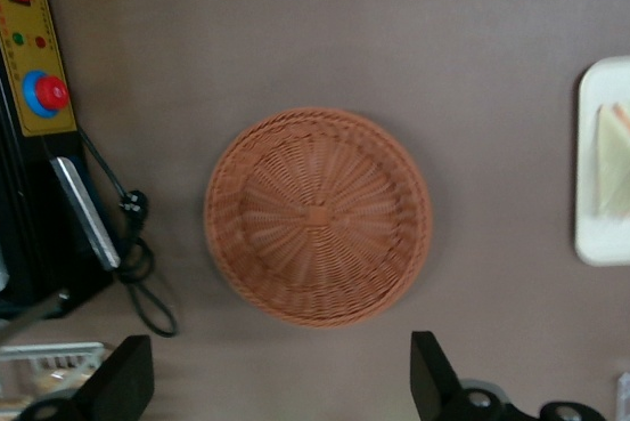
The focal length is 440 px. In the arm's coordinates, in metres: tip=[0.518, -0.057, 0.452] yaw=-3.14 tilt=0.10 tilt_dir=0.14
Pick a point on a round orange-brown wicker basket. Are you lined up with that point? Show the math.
Round orange-brown wicker basket: pixel (319, 216)
Spot straight below the gripper: (360, 171)
Error right in the image ~ -0.056 m
Error up in the image ~ -0.063 m
Image right, in the arm's axes = (cos(yaw), sin(yaw)) = (cos(-3.14), sin(-3.14)) = (-1.000, -0.002)
Image up, in the arm's axes = (-sin(yaw), cos(yaw)) = (0.002, -1.000)
Move = error right * image right + error up * image up = -0.056 * (-1.000, -0.002) + (-0.063) * (0.002, -1.000) = (0.056, 0.063) m
New position = tip + move = (0.518, -0.057) + (0.056, 0.063) = (0.574, 0.006) m
Distance to move = sqrt(0.056**2 + 0.063**2) = 0.084 m
Lined up (within 0.02 m)? 0.084 >= 0.02, so no
